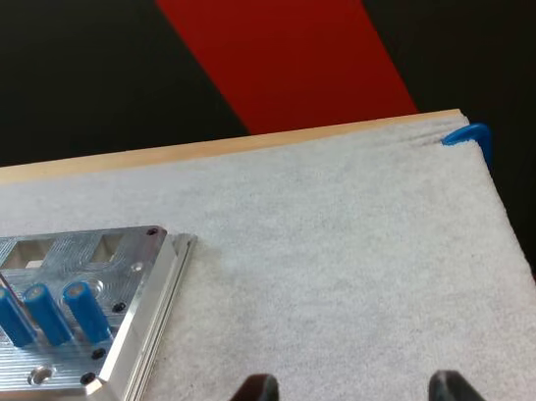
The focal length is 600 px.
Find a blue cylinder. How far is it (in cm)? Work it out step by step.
Pixel: (40, 303)
Endpoints: (30, 288), (63, 341)
Apparent size = √((63 − 30)² + (341 − 288)²) = 62 px
Real size ≈ 4.8 cm
Depth = focal length × real size ÷ apparent size = 600 × 4.8 ÷ 62 = 46.5 cm
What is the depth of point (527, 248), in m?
1.289
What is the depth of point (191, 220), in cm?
65.0
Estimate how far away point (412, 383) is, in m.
0.444
